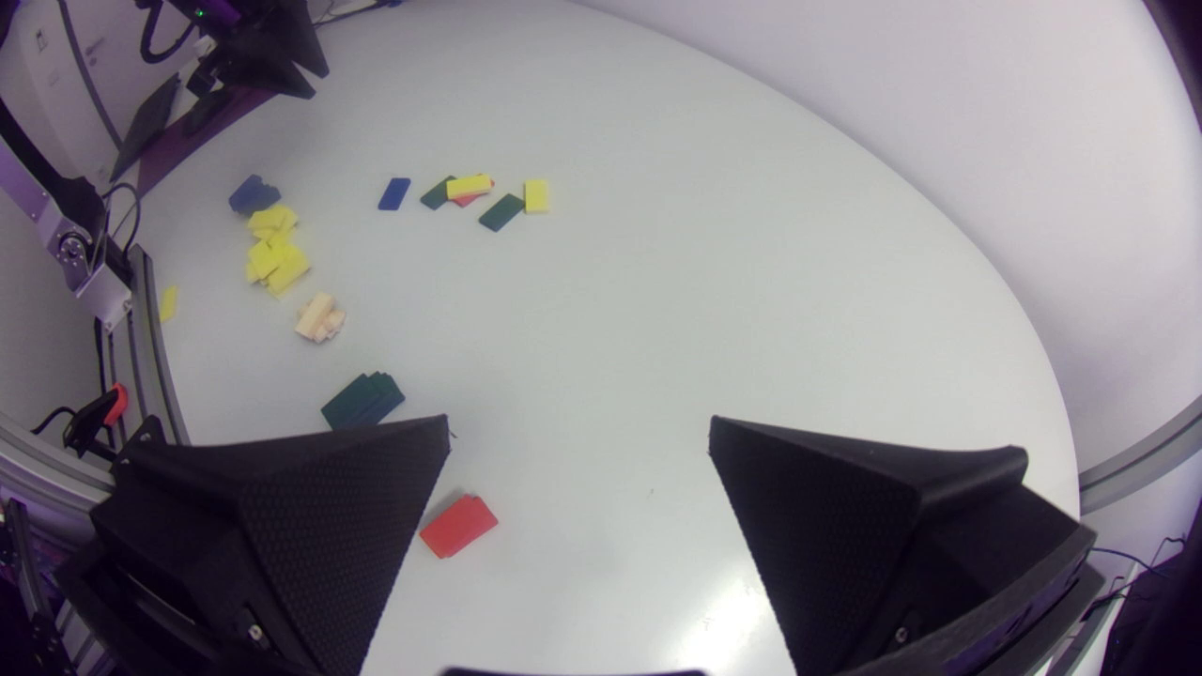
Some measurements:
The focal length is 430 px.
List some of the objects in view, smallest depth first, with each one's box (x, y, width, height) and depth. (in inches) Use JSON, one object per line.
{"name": "red block", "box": [420, 495, 79, 64], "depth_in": 9.1}
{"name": "dark green block", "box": [321, 375, 60, 55], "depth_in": 9.7}
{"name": "yellow block", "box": [295, 292, 40, 48], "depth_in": 11.5}
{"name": "yellow block", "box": [248, 240, 35, 39], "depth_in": 11.9}
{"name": "yellow block", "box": [267, 244, 43, 54], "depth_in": 12.4}
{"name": "yellow block", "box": [248, 204, 50, 27], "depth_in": 12.7}
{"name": "blue block", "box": [228, 175, 53, 43], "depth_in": 13.8}
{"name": "dark green block", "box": [479, 193, 45, 39], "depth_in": 14.5}
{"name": "blue block", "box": [378, 177, 32, 33], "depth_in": 15.0}
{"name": "yellow block", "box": [447, 174, 45, 25], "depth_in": 15.0}
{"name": "yellow block", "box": [524, 179, 25, 34], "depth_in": 15.0}

